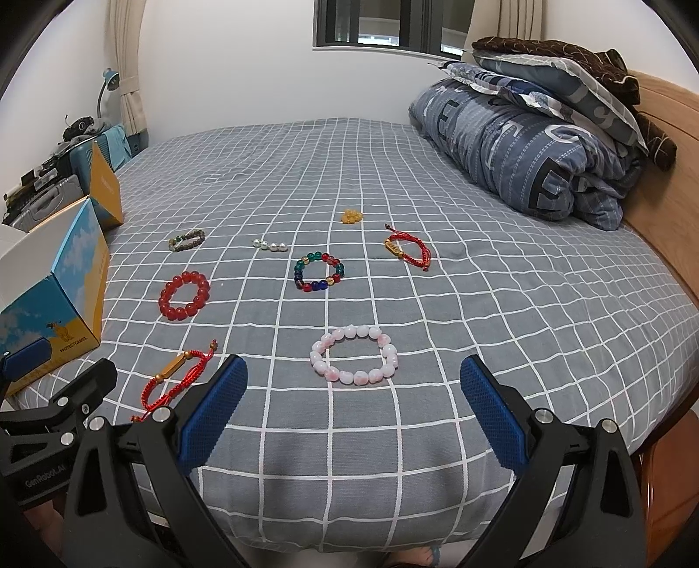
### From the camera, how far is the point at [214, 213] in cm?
45.5 centimeters.

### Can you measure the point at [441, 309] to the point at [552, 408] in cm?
15.7 centimeters.

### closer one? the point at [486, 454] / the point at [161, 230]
The point at [486, 454].

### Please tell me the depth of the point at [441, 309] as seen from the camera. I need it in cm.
27.7 centimeters.

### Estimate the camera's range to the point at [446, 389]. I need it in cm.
20.2 centimeters.

